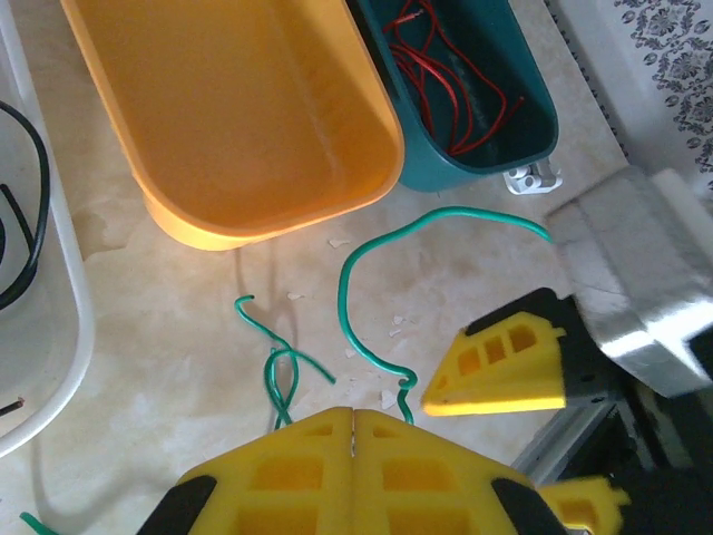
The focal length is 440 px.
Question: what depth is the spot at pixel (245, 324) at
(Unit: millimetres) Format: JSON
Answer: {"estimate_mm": 270}

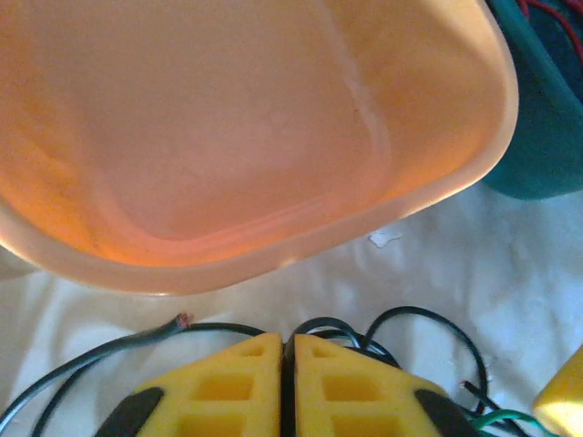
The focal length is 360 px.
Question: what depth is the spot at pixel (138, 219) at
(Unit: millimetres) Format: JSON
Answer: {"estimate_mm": 135}

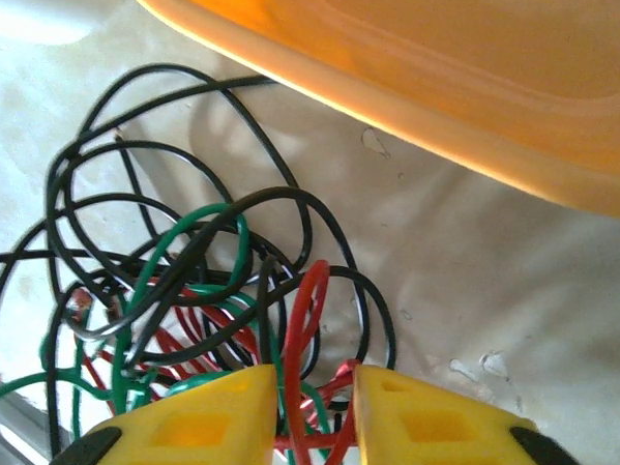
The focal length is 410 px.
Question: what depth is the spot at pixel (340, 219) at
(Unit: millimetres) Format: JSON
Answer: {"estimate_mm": 140}

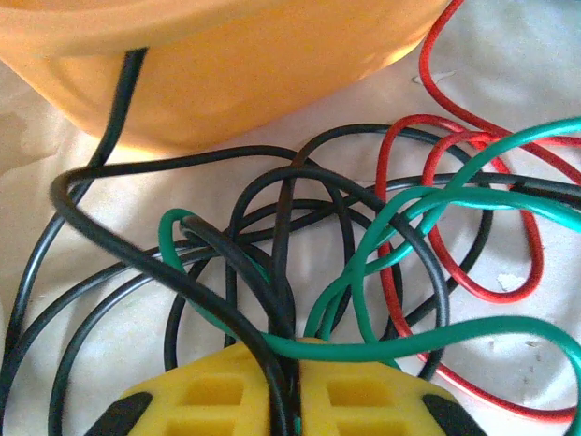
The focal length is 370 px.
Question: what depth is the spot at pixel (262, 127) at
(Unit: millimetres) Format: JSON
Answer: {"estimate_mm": 129}

